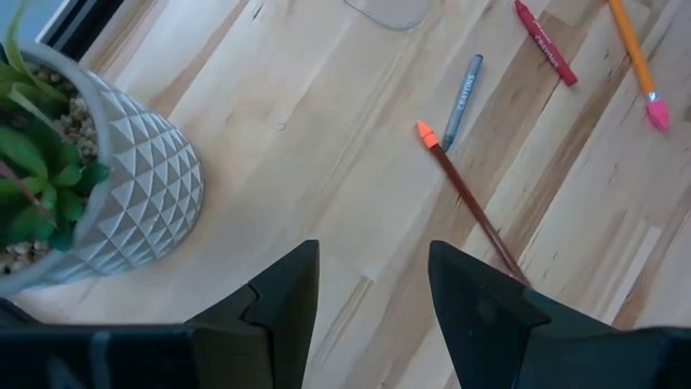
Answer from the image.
1. Depth estimate for the red-brown pencil near (469, 195), please. (Unit: m) Digits only.
0.285
2. Depth estimate for the grey crayon near (462, 97), please. (Unit: m) Digits only.
0.292
3. Depth estimate for the point at (479, 271), please. (Unit: m) Digits only.
0.082
4. Depth estimate for the point at (86, 76), please. (Unit: m) Digits only.
0.177
5. Depth estimate for the point at (103, 72), please. (Unit: m) Digits only.
0.299
6. Depth estimate for the point at (343, 27), please. (Unit: m) Digits only.
0.302
7. How far into the scene is the point at (444, 188), counting from the camera? (Unit: m) Digits only.
0.288
